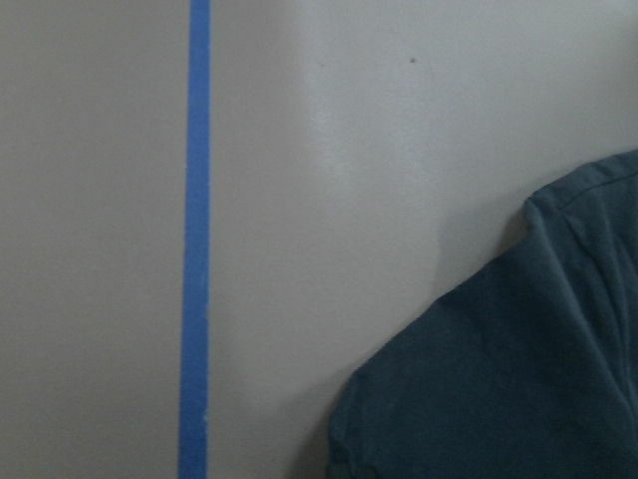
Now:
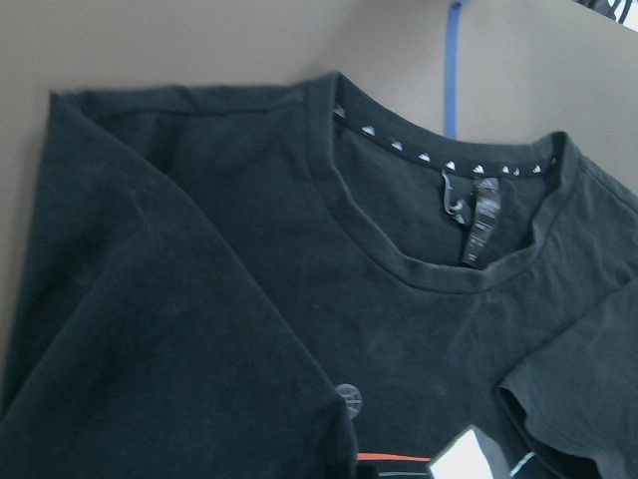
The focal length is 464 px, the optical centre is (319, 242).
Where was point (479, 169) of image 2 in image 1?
out of view
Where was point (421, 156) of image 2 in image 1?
out of view
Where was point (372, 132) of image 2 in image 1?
out of view
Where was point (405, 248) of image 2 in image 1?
out of view
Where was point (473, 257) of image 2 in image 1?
out of view
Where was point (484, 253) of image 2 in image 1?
out of view
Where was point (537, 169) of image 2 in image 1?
out of view
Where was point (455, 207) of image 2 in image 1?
out of view
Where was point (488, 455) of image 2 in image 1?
out of view
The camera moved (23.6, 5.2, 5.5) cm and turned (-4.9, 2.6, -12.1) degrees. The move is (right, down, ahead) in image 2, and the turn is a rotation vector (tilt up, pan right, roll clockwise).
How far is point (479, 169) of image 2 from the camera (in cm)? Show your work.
Same point in image 1: out of view, so can't triangulate
Estimated depth ≈ 28.9 cm
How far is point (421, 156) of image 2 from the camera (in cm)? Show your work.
Same point in image 1: out of view, so can't triangulate
Estimated depth ≈ 27.6 cm
